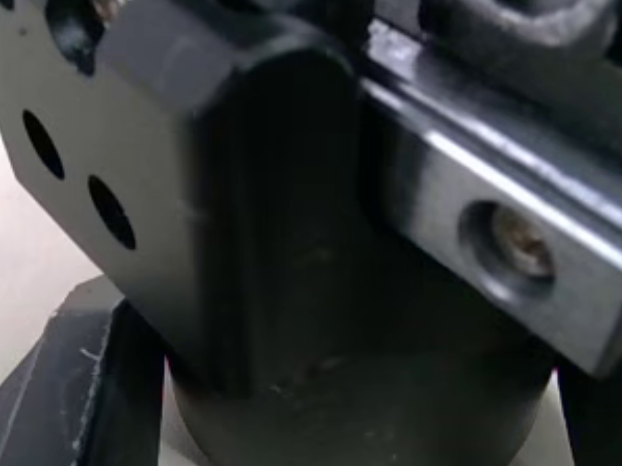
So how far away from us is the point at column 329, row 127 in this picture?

0.054 metres.

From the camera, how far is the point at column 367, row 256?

0.060 metres.

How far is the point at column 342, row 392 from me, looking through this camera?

0.073 metres.

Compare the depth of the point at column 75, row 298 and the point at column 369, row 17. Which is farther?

The point at column 75, row 298.

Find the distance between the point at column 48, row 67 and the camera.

0.061 metres.

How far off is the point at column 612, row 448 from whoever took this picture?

0.077 metres.

